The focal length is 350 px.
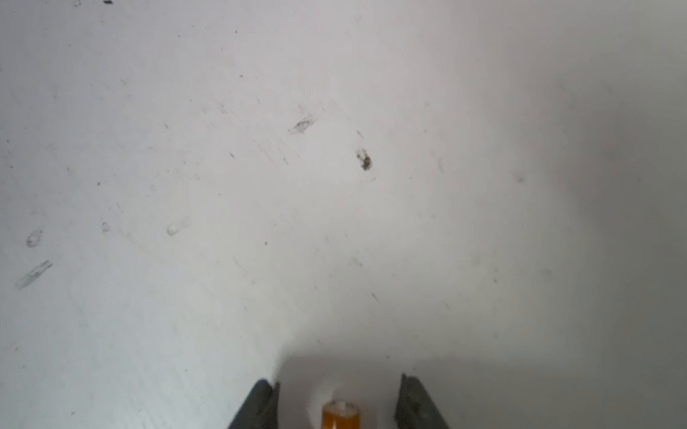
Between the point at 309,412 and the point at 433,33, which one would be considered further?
the point at 433,33

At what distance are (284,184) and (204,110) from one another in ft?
0.12

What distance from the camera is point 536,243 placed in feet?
0.35

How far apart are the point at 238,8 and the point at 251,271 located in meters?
0.09

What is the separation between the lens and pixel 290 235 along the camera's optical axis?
10.8cm

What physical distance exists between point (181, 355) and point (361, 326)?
53mm

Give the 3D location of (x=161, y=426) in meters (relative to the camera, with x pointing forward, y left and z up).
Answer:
(0.099, 0.051, -0.055)

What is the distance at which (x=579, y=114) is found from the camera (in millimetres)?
116

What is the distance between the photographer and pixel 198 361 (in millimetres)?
102

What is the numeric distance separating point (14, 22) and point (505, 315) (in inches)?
7.67

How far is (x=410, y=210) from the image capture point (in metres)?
0.11

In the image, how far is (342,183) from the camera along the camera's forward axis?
0.11m

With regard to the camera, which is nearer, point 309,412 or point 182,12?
point 309,412

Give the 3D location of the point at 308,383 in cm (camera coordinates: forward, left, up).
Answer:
(10.1, 1.0, -4.5)

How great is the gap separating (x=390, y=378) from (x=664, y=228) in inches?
3.70

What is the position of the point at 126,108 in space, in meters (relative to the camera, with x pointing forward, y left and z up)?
(0.116, 0.075, 0.034)

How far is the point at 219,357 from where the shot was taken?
10.2cm

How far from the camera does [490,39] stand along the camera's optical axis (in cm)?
12.1

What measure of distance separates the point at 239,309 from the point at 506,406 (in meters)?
0.08

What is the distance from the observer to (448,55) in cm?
12.0
